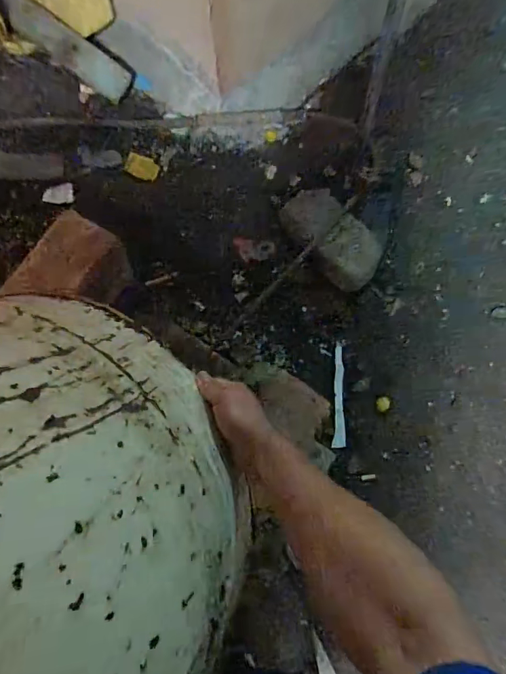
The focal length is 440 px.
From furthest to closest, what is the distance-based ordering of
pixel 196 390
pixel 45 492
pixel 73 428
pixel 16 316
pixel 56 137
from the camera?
pixel 56 137 > pixel 196 390 > pixel 16 316 > pixel 73 428 > pixel 45 492

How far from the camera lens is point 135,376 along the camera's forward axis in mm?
458

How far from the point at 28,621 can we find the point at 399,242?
87.4cm

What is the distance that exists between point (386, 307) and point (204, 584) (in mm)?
666

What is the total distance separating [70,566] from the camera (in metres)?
0.28

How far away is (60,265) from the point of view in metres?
0.67

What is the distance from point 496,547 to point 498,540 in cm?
1.4

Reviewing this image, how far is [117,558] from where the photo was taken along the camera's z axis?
0.31 m

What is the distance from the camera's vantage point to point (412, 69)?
100.6 cm

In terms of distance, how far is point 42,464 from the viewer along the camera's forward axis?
0.30 metres

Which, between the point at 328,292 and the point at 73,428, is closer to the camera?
the point at 73,428

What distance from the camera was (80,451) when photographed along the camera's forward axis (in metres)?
0.34

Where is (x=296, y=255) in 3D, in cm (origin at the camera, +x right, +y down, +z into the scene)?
(8.6, -16.2, 88.0)

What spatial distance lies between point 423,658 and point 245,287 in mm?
669

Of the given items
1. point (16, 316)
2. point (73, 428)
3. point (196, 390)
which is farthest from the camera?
point (196, 390)

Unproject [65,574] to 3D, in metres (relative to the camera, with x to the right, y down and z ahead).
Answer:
(-0.115, 0.146, 0.272)

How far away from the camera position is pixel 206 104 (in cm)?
93.0

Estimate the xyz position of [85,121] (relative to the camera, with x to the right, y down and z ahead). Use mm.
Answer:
(-349, -449, 924)

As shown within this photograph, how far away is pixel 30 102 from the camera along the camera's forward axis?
3.026ft

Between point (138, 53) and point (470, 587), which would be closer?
point (470, 587)

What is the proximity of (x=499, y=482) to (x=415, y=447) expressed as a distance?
17.5cm

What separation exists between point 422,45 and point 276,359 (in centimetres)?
77.8

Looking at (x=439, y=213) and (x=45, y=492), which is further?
(x=439, y=213)
